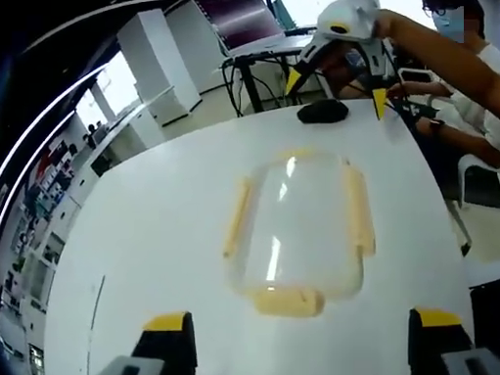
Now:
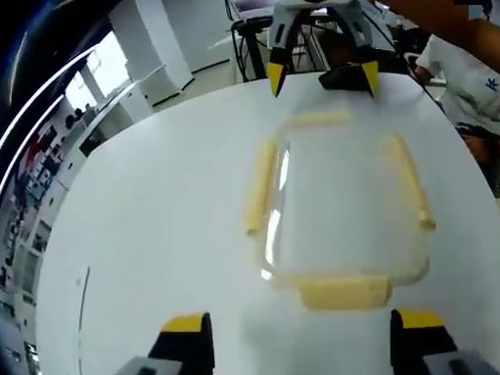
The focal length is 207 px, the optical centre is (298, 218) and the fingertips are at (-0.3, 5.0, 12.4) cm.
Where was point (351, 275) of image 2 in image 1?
[291, 289]
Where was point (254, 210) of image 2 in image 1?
[229, 236]
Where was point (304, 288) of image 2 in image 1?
[256, 297]
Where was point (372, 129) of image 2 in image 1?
[336, 161]
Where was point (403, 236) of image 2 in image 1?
[340, 258]
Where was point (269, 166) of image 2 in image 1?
[244, 199]
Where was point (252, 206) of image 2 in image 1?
[228, 232]
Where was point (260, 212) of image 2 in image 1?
[233, 239]
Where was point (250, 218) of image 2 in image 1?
[225, 243]
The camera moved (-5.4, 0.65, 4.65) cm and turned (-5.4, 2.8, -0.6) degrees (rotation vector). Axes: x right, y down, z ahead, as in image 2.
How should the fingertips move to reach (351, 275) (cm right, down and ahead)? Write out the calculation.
In image 1: (291, 289)
Lens distortion: small
With the camera's turn undone = (291, 289) rotated by (5.4, -2.8, 0.6) degrees = (281, 268)
Shift in x = 281 - 351 = -70 px
Pixels from centre = 281 - 298 = -17 px
Depth = (focal length * move right - pixels from centre * move ahead) / shift = (207 * (-5.4) - (-17) * 4.65) / (-70) = (-1117.8 - (-79.05)) / (-70) = -1038.75 / (-70) = 14.8 cm
Right of the camera ~ 4.0 cm
Down from the camera ~ 4.3 cm
From the fingertips = (right, down, depth) - fingertips = (4.0, 4.3, 14.8) - (-0.3, 5.0, 12.4) = (4.3, -0.7, 2.4) cm
Between the fingers? no
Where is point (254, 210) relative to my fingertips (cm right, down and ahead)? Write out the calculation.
In image 1: (229, 236)
Lens distortion: too large to triangulate
Depth by eye ~ 17.9 cm
Right of the camera = (x - centre x) * depth / focal length = (254 - 298) * 17.9 / 207 = -3.8 cm
Down from the camera = (y - centre y) * depth / focal length = (210 - 218) * 17.9 / 207 = -0.7 cm
From the fingertips = (right, down, depth) - fingertips = (-3.8, -0.7, 17.9) - (-0.3, 5.0, 12.4) = (-3.5, -5.7, 5.5) cm
Between the fingers? no
